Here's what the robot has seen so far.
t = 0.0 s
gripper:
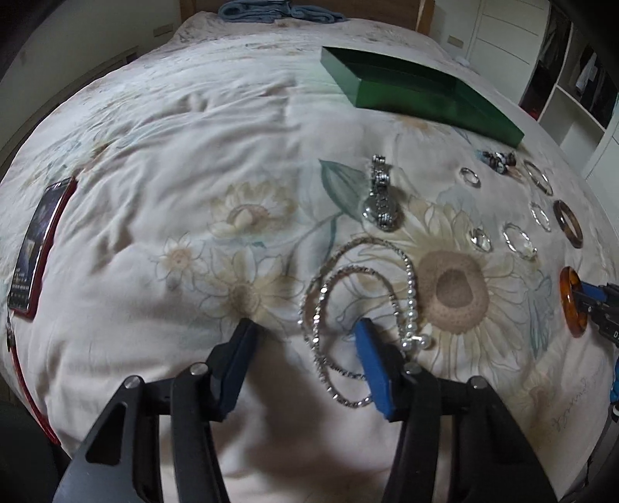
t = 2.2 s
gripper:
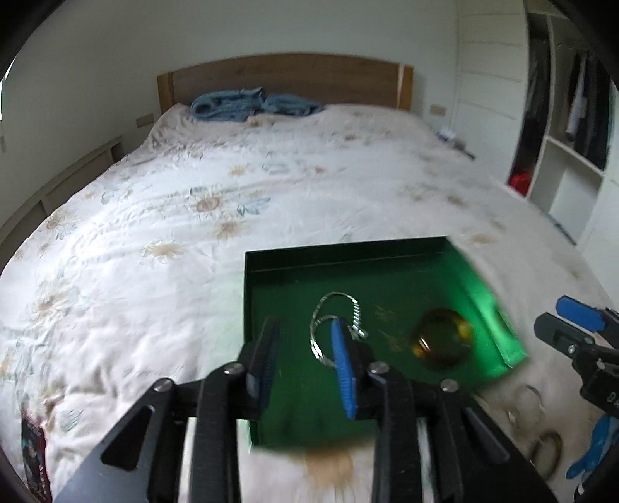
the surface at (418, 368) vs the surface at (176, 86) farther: The surface at (176, 86)
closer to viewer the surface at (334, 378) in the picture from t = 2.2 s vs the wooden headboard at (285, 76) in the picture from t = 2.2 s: The surface at (334, 378) in the picture from t = 2.2 s
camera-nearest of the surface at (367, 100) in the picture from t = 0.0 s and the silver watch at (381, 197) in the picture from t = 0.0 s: The silver watch at (381, 197) in the picture from t = 0.0 s
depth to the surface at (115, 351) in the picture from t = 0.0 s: 4 inches
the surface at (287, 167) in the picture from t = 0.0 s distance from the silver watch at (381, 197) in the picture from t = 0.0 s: 3 inches
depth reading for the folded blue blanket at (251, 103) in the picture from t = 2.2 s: 43 inches
